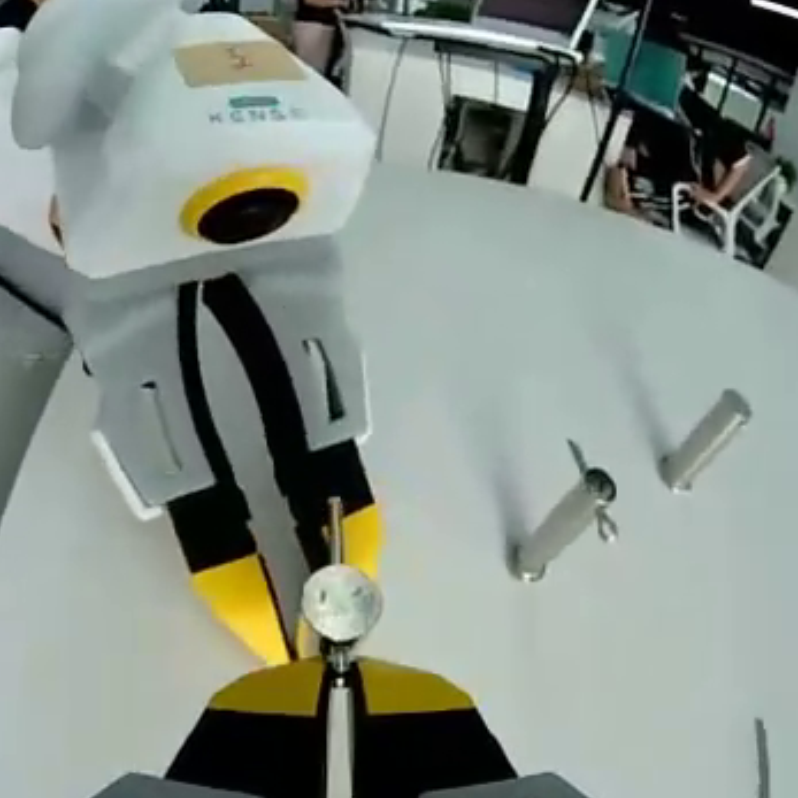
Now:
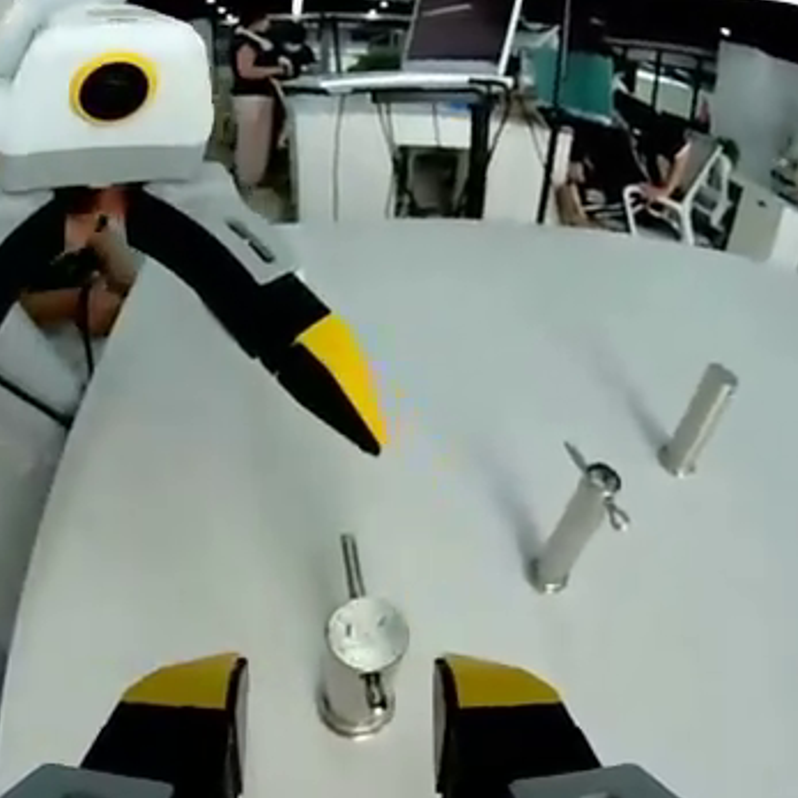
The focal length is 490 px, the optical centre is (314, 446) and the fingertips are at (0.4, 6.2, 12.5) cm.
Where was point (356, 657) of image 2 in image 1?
[327, 624]
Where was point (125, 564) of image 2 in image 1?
[113, 485]
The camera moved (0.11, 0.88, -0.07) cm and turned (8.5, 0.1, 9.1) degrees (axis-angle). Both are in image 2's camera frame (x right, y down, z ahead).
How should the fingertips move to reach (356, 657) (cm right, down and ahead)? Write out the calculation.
Match in image 1: (327, 624)
Lens distortion: too large to triangulate
Depth ≈ 10.1 cm
Right of the camera ≈ 0.9 cm
Down from the camera ≈ 4.7 cm
From the fingertips = (right, down, depth) - fingertips = (0.9, 4.7, 10.1) - (0.4, 6.2, 12.5) = (0.5, -1.5, -2.4) cm
Between the fingers? maybe
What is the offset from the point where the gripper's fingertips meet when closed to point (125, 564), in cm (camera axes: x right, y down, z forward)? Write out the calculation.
Match in image 1: (113, 485)
Lens distortion: too large to triangulate
Depth ≈ 19.3 cm
Right of the camera ≈ -8.0 cm
Down from the camera ≈ 5.0 cm
From the fingertips = (right, down, depth) - fingertips = (-8.0, 5.0, 19.3) - (0.4, 6.2, 12.5) = (-8.4, -1.2, 6.8) cm
Between the fingers? no
